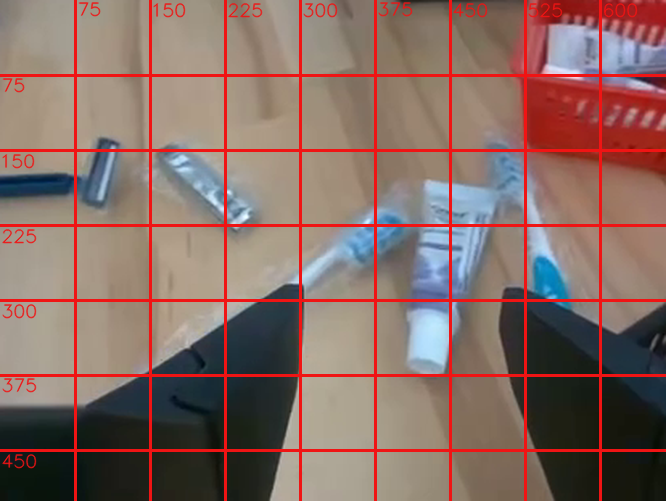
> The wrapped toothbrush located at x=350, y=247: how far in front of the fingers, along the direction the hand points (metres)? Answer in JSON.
{"value_m": 0.120}
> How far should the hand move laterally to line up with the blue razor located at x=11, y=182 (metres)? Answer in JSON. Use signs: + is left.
{"left_m": 0.208}
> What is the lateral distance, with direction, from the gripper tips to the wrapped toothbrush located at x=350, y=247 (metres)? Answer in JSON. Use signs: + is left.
{"left_m": 0.017}
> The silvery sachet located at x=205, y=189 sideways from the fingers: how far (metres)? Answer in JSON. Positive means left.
{"left_m": 0.093}
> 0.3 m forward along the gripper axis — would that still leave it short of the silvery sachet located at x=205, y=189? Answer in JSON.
{"value": false}
